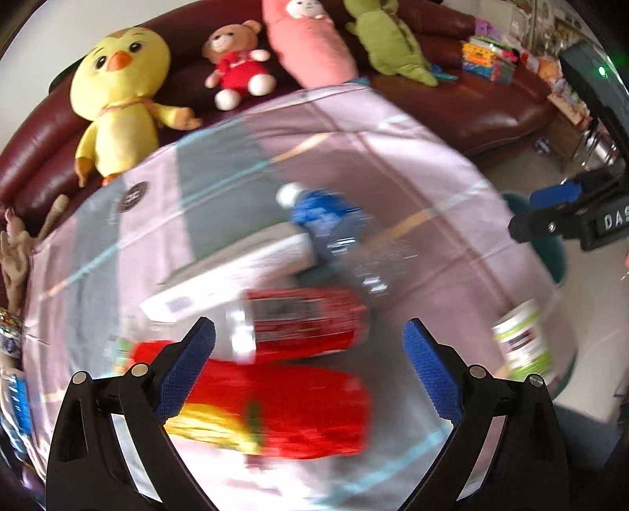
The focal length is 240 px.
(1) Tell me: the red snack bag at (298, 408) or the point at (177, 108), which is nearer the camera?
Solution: The closer one is the red snack bag at (298, 408).
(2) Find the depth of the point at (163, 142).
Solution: Approximately 21.4 inches.
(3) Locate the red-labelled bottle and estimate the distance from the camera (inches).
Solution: (298, 326), 6.3 inches
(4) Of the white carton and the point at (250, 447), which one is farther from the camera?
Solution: The white carton is deeper.
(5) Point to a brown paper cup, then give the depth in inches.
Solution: This photo doesn't show any brown paper cup.
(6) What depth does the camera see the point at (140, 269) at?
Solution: Somewhere near 11.1 inches.
